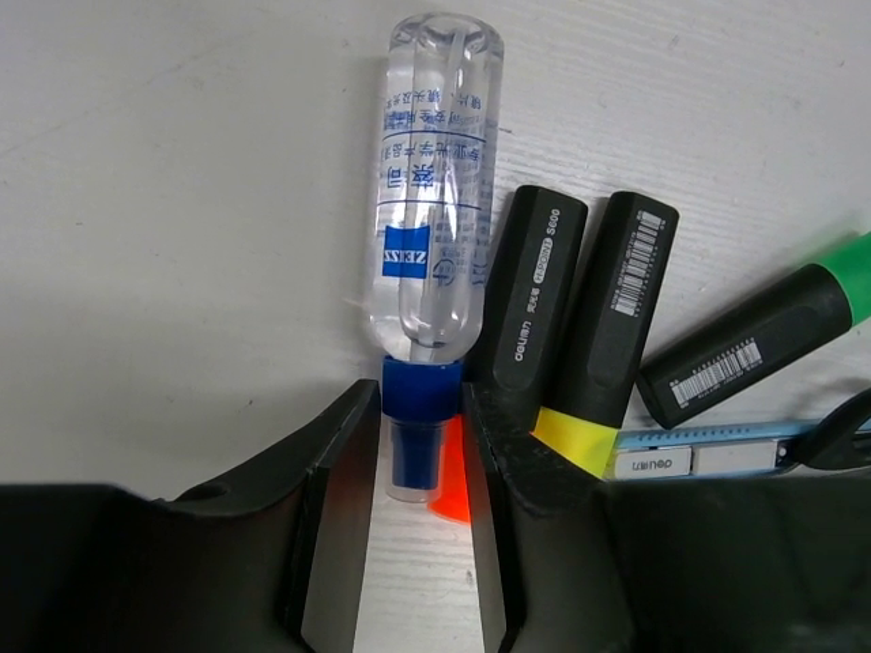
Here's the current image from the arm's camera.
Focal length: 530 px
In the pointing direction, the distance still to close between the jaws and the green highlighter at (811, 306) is 0.03 m.
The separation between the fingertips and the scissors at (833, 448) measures 0.14 m.
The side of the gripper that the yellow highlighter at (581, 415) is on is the right.
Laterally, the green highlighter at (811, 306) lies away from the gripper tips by 0.13 m to the right.
